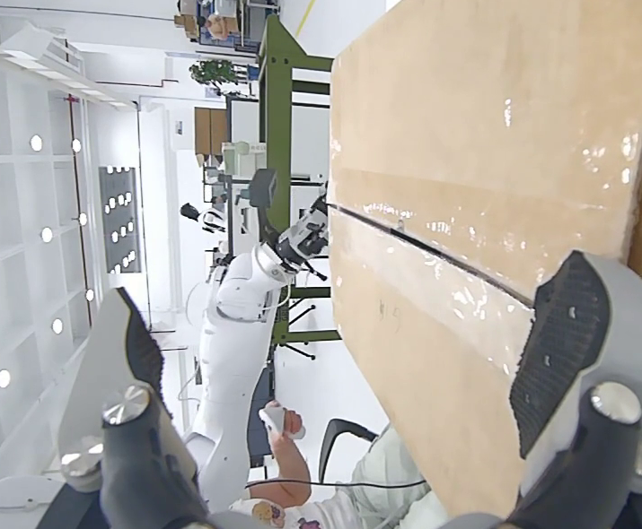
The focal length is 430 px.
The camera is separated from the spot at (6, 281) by 5.603 m.
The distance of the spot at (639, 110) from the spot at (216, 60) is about 6.313 m.
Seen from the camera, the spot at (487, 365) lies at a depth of 0.149 m.
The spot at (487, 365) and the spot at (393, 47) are 0.166 m apart.
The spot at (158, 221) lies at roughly 6.505 m from the camera.
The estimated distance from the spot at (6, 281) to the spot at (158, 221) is 1.945 m.
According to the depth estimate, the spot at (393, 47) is 0.217 m from the camera.
